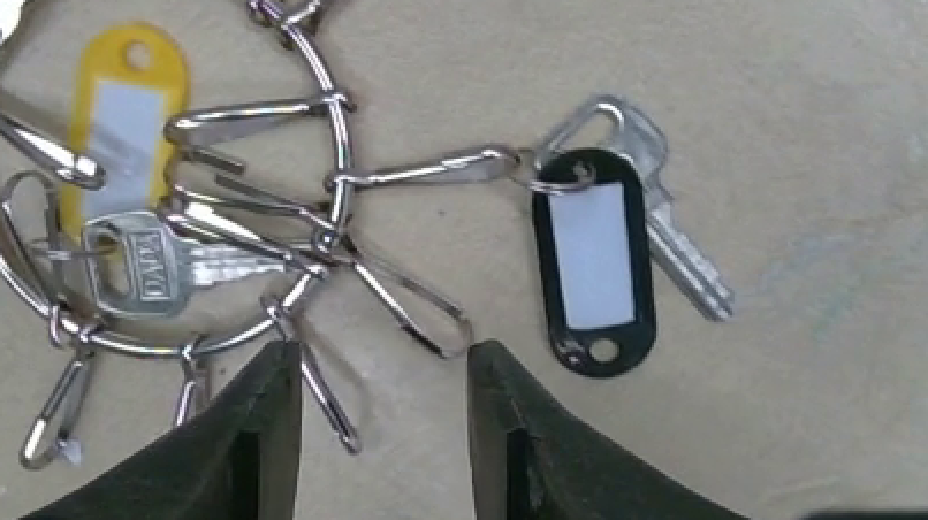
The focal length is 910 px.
With the wrist camera held in place, toward which side should the yellow key at <132, 67> be moved to centre it horizontally in the image? -> right
Looking at the picture, would you say the yellow key at <132, 67> is left or right of the white label at <592, 233>? -> left
On screen, must the yellow key at <132, 67> move down or up to reach the white label at <592, 233>? -> down
